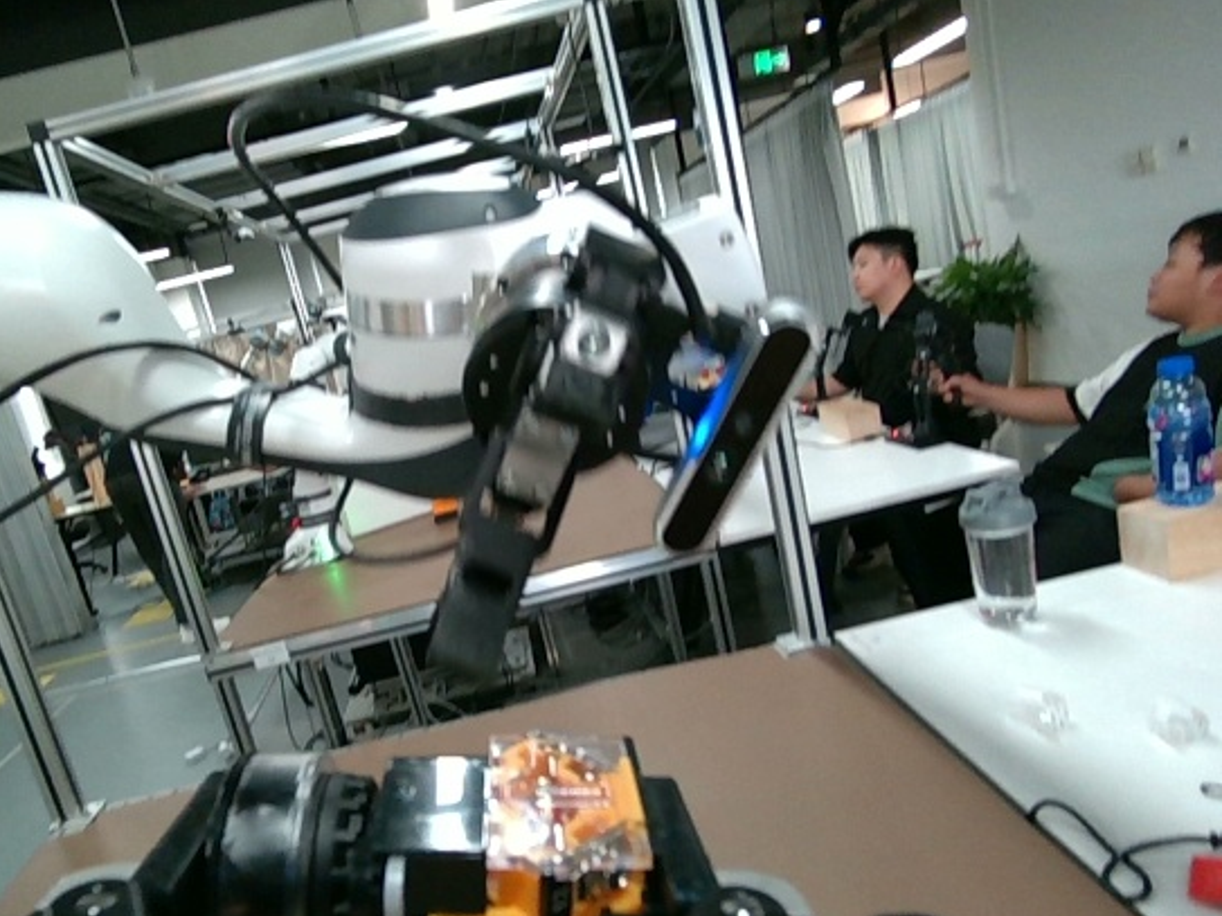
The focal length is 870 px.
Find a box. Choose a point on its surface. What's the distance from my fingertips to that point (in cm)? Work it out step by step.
Where the fingertips would meet: pixel (449, 816), depth ≈ 16.4 cm
Box: pixel (1169, 541), depth ≈ 122.2 cm
Ahead = object depth - fingertip depth = 122.2 - 16.4 = 105.8 cm
Right of the fingertips ≈ 94.9 cm
Down from the fingertips ≈ 0.0 cm
Straight-line distance = √(ahead² + right² + down²) = √(105.8² + 94.9² + 0.0²) = 142.1 cm
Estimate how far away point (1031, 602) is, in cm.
120.4
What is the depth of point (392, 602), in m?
2.007
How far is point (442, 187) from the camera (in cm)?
35.4
